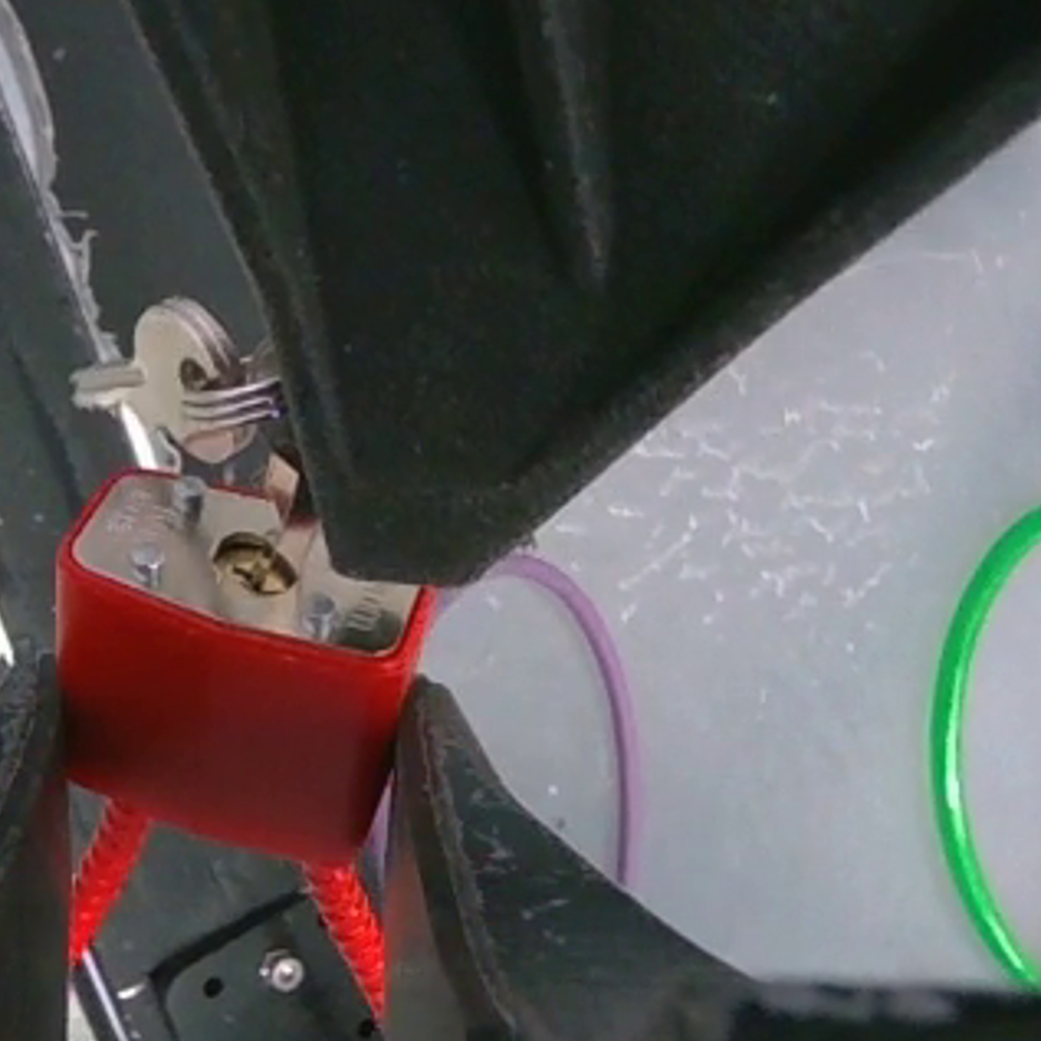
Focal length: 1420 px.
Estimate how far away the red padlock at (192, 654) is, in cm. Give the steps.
True size: about 3.2 cm
Edge pixels: (56, 615), (400, 714)
Apparent size = sqrt((400 - 56)^2 + (714 - 615)^2) = 358 px
Distance = focal length * true size / apparent size = 1420 * 3.2 / 358 = 12.7 cm
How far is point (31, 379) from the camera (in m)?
0.378
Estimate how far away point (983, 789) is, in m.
0.574
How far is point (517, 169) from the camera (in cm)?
8.7
